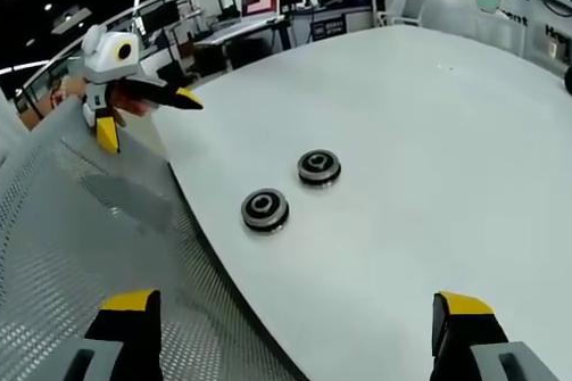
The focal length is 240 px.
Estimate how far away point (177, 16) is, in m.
2.356
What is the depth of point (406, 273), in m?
0.160
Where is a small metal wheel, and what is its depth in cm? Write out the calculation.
Pixel: (264, 208)
Endpoints: (241, 210), (288, 210)
Size in pixels = 288 - 241 = 47 px
Actual size ≈ 4.3 cm
Depth = focal length × actual size / size in pixels = 240 × 4.3 / 47 = 22.0 cm
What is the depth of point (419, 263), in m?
0.163
